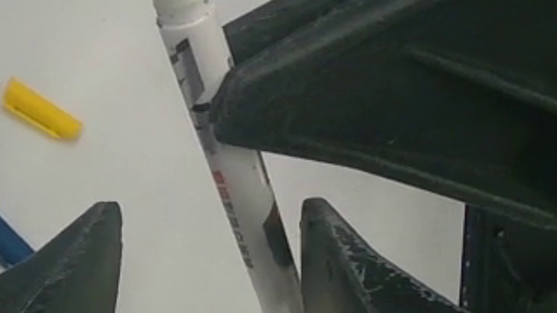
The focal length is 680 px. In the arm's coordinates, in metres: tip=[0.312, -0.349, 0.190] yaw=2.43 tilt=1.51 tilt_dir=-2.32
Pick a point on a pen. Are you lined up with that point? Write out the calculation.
Pen: pixel (190, 25)
Going straight down, the gripper lands at: (209, 215)
Error right in the image: about -0.032 m
Error up in the image: about 0.003 m
Image right, in the arm's axes = (cos(yaw), sin(yaw)) = (cos(2.43), sin(2.43)) = (-0.757, 0.653)
Image up, in the arm's axes = (-sin(yaw), cos(yaw)) = (-0.653, -0.757)
Move = error right * image right + error up * image up = -0.032 * (-0.757, 0.653) + 0.003 * (-0.653, -0.757) = (0.022, -0.023) m
Target = tip + move = (0.312, -0.349) + (0.022, -0.023) = (0.334, -0.372) m
Distance to move = sqrt(0.022^2 + (-0.023)^2) = 0.032 m
Lined up (within 0.02 m)? 0.032 >= 0.02, so no
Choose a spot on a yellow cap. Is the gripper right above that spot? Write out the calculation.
Yellow cap: pixel (23, 103)
Going straight down, the gripper lands at: (209, 215)
Error right in the image: about -0.014 m
Error up in the image: about 0.131 m
Image right, in the arm's axes = (cos(yaw), sin(yaw)) = (cos(2.43), sin(2.43)) = (-0.757, 0.653)
Image up, in the arm's axes = (-sin(yaw), cos(yaw)) = (-0.653, -0.757)
Move = error right * image right + error up * image up = -0.014 * (-0.757, 0.653) + 0.131 * (-0.653, -0.757) = (-0.075, -0.108) m
Target = tip + move = (0.312, -0.349) + (-0.075, -0.108) = (0.237, -0.457) m
Distance to move = sqrt((-0.075)^2 + (-0.108)^2) = 0.131 m
Lined up (within 0.02 m)? 0.131 >= 0.02, so no
